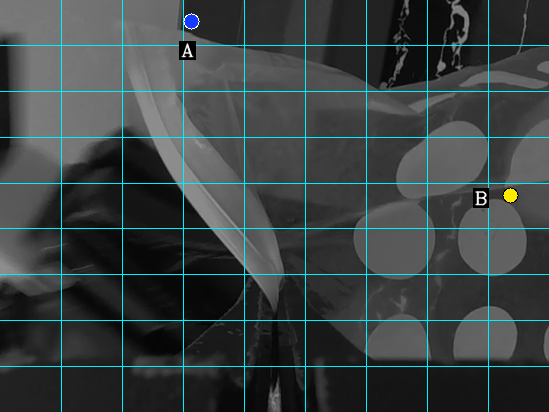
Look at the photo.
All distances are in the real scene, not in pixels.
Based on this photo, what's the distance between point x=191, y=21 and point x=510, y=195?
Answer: 44.7 cm
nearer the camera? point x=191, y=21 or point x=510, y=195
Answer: point x=510, y=195
